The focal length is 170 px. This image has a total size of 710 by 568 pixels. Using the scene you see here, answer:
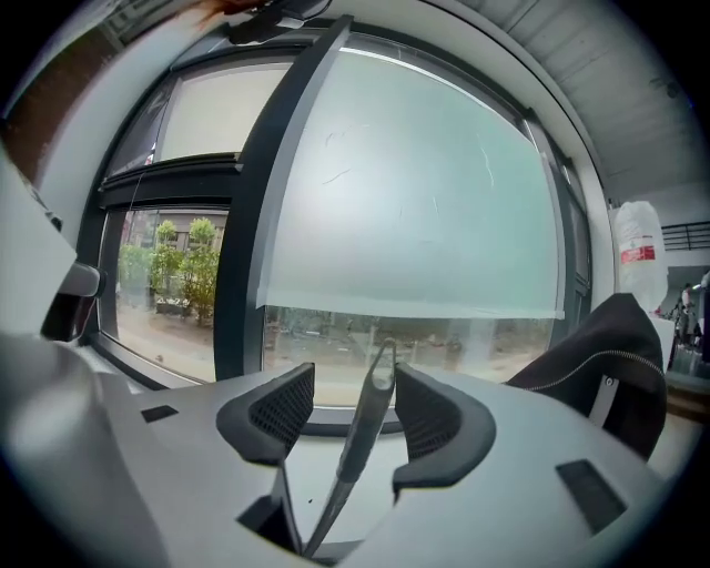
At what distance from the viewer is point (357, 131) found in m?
0.464

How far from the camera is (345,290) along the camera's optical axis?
465 mm

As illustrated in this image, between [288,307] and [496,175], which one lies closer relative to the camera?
[288,307]

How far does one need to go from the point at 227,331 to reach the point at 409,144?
31.27 inches

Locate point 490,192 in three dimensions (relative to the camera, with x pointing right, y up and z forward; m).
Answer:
(0.603, 0.382, 0.560)

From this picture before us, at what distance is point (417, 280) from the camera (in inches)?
19.71

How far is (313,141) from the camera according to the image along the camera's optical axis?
442 millimetres

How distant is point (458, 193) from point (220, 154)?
0.784 meters

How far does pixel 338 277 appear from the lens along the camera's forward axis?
18.18 inches

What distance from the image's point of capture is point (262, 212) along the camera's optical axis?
336 mm

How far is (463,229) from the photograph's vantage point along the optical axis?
0.531m

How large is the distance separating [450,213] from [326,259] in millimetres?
459

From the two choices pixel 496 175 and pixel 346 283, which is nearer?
pixel 346 283

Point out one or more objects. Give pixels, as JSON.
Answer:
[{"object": "window", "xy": [409, 188]}, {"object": "broom handle", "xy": [375, 387]}]

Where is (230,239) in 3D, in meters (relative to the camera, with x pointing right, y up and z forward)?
(-0.268, 0.090, 0.316)

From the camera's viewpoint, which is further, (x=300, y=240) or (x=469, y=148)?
(x=469, y=148)

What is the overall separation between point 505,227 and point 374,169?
626 mm

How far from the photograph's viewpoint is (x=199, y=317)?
37.7 cm
